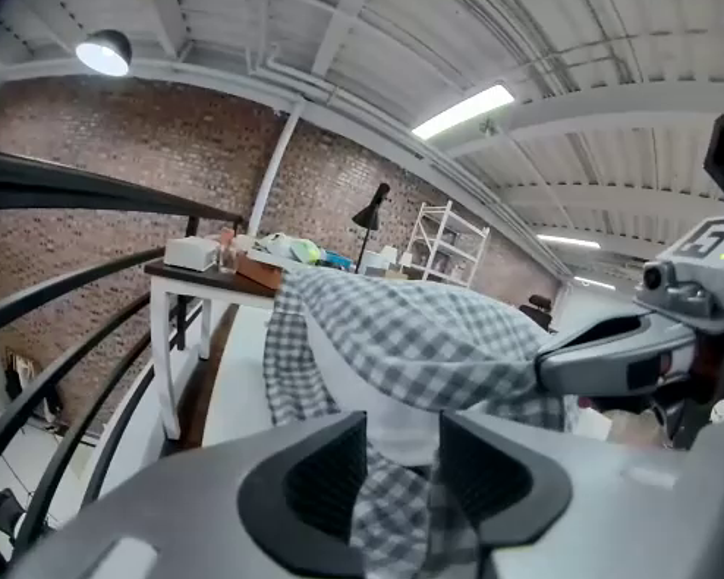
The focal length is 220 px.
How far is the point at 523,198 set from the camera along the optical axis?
2994 mm

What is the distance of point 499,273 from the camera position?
168.47 inches

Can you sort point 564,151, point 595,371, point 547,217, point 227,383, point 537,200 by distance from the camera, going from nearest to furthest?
point 595,371, point 227,383, point 564,151, point 537,200, point 547,217

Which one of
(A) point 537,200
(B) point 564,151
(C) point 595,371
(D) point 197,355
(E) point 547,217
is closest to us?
(C) point 595,371

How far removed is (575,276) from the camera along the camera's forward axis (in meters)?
3.94

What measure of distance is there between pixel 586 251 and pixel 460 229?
3490mm

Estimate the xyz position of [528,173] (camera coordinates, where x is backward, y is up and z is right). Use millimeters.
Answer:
(-2607, 1830, 2444)

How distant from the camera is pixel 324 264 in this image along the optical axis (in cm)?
85.4

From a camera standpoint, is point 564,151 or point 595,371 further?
point 564,151

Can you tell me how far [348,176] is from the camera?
2850mm

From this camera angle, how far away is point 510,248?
424.9 cm

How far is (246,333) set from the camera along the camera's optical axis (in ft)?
1.27

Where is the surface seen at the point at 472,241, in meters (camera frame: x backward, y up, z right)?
(-3.808, 0.942, 2.052)

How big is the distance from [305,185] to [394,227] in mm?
1382

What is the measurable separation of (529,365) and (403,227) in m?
3.37

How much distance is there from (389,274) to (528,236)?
4.67 metres

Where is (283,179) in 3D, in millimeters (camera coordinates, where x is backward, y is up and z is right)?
(-2603, 1353, -990)

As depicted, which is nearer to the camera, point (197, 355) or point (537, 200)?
point (197, 355)

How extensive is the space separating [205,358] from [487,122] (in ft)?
9.85

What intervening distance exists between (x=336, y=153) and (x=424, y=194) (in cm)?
145.8

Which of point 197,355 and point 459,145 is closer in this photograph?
point 197,355

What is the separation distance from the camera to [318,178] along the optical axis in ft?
8.99

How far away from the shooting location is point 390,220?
320.5cm
